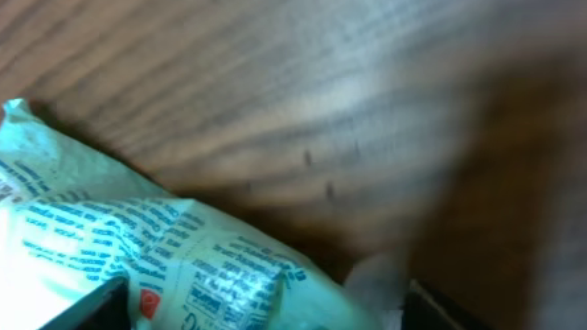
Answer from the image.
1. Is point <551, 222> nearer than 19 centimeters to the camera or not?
Yes.
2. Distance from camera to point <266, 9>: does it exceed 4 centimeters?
Yes.
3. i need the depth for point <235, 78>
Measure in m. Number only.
0.106
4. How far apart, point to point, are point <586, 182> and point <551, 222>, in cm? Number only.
1.0
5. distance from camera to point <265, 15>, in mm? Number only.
101
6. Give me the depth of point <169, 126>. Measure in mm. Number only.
115
